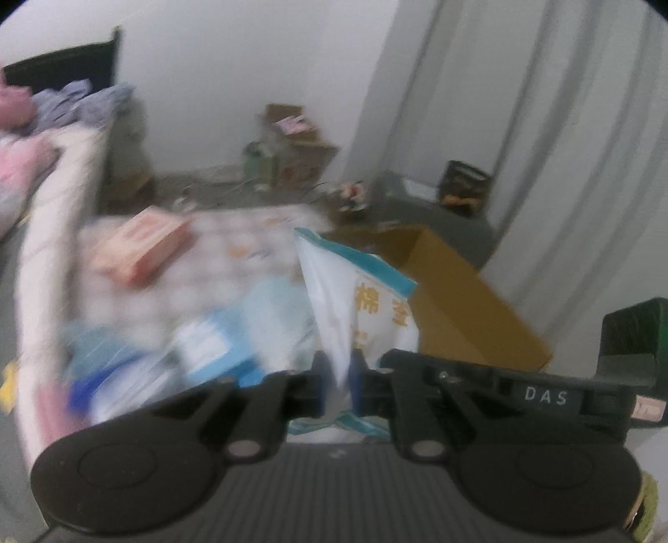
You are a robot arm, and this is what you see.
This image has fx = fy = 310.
In the real scene, point (345, 159) and point (460, 204) are separated by 78 centimeters, point to point.
Point (188, 104) sits 148 centimeters from the camera.
Comparing how far point (121, 335) and point (357, 140) are from the camera, the nearer is point (121, 335).
Behind point (460, 204), at a greater camera distance, sits point (345, 159), by 47 centimeters.
